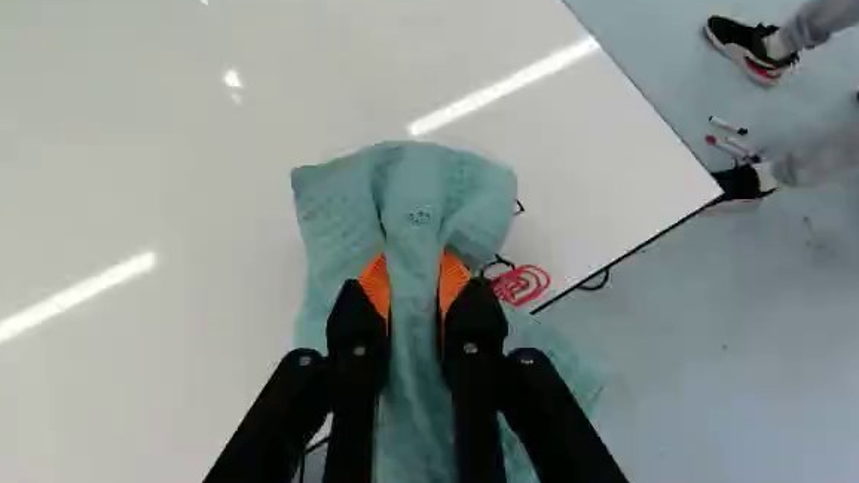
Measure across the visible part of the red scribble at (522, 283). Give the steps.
Actual size ≈ 2.8 cm
Opposite edges: (514, 266), (531, 302)
Size in pixels = sqrt((531 - 514)^2 + (302 - 266)^2) = 40 px
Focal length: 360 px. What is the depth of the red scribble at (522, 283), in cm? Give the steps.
Depth = focal length * actual size / size in pixels = 360 * 2.8 / 40 = 25.2 cm
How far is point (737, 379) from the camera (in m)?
0.949
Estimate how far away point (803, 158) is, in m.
0.862
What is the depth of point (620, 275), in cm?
102.9
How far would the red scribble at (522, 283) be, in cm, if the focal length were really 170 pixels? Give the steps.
Depth = focal length * actual size / size in pixels = 170 * 2.8 / 40 = 11.9 cm
